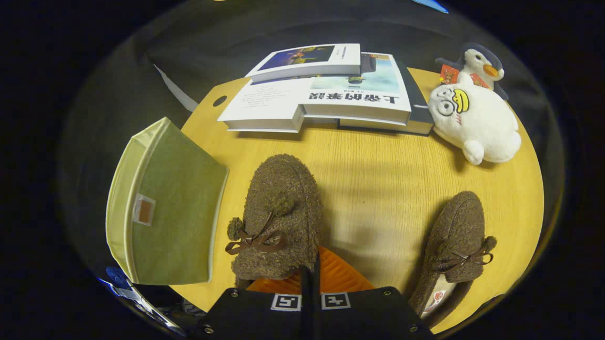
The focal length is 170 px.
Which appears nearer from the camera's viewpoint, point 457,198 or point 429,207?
point 457,198

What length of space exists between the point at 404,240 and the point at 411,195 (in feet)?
0.250

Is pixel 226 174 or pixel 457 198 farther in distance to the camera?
pixel 226 174

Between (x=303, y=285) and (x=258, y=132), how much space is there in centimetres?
33.2

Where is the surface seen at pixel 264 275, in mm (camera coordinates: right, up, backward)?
(-25, -75, -87)

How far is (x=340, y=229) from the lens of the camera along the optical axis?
21.8 centimetres

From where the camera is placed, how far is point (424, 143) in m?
0.244

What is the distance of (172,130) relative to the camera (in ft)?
0.613

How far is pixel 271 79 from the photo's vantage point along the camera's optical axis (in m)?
0.319

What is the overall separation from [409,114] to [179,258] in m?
0.415

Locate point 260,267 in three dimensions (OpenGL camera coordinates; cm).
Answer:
(-2.9, -7.1, -9.3)

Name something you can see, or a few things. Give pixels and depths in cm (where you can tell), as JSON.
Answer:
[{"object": "round wooden table", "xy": [391, 178], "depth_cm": 23.4}, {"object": "green fabric storage box", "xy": [167, 210], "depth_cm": 17.6}, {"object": "white plush toy", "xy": [475, 121]}, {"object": "penguin plush", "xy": [477, 63]}]

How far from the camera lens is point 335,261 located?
105 mm

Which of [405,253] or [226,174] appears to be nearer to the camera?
[405,253]

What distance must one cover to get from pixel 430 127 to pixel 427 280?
0.859ft

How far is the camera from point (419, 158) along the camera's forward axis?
235mm

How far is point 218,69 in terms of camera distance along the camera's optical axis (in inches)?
21.01

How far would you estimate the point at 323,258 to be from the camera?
11.0cm
